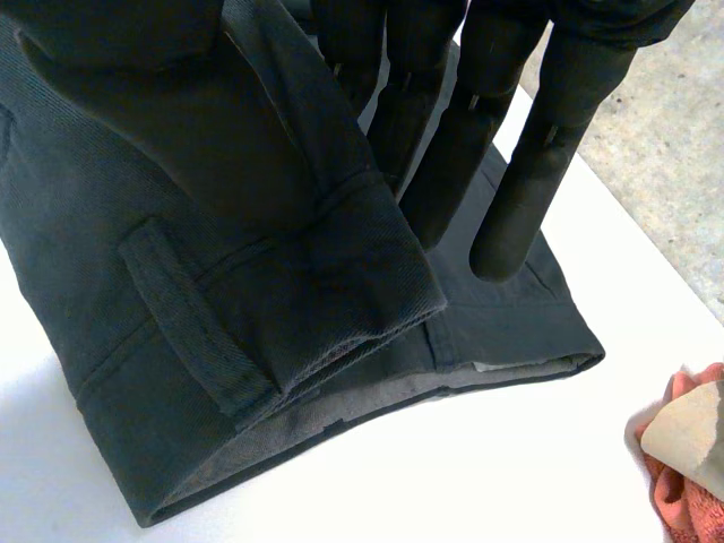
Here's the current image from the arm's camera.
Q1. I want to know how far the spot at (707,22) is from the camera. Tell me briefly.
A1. About 501mm.

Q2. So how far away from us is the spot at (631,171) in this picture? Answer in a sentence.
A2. The camera is 588mm from the spot at (631,171).

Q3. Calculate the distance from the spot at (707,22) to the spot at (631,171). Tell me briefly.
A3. Roughly 176mm in a straight line.

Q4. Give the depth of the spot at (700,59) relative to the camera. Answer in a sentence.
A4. It's roughly 513mm from the lens.

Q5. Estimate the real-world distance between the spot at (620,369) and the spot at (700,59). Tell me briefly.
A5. approx 409mm

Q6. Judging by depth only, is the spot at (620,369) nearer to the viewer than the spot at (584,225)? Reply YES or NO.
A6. YES

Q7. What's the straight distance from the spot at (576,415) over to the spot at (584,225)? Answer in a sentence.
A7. They're about 261mm apart.

